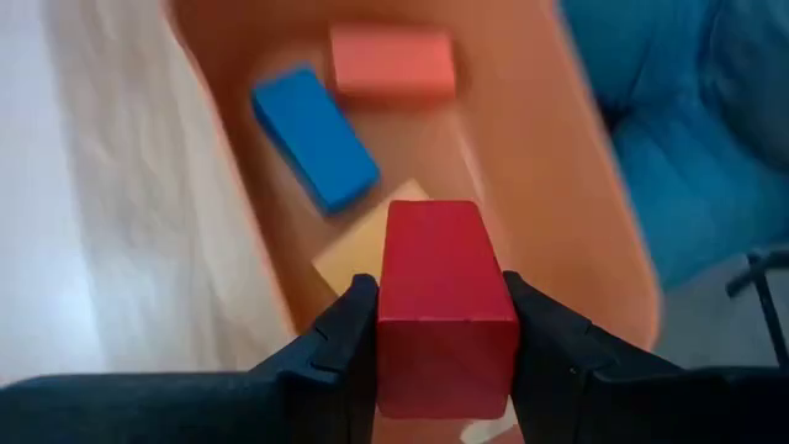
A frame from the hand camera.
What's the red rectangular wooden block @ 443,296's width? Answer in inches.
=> My estimate is 1.1 in.
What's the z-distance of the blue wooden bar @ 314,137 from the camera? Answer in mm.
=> The depth is 173 mm.
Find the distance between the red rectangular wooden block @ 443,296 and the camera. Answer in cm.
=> Around 8.4 cm.
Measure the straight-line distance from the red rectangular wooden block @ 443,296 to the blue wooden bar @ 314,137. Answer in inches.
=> It's about 4.5 in.
